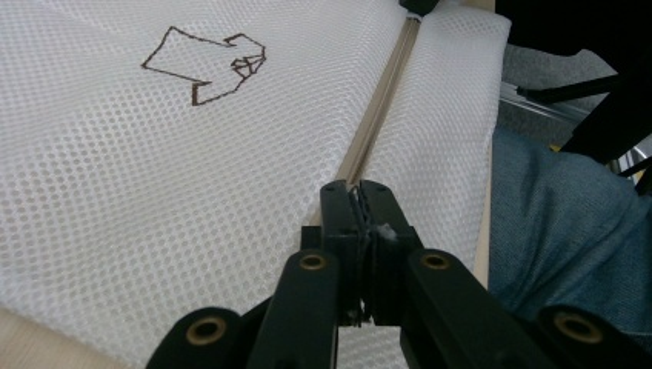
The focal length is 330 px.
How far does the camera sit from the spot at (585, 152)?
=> About 423 mm.
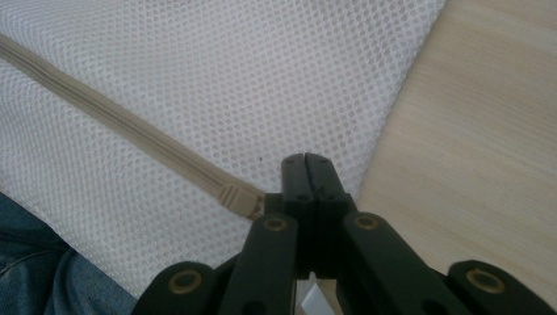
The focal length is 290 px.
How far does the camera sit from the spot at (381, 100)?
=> About 136 mm.
